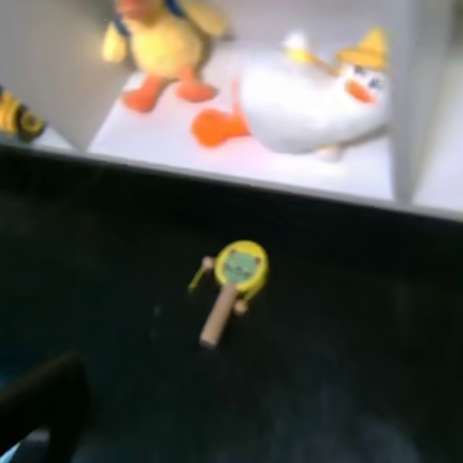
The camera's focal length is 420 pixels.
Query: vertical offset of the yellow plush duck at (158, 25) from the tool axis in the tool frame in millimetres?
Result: Up 62 millimeters.
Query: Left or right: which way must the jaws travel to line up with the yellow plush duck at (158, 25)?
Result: Left.
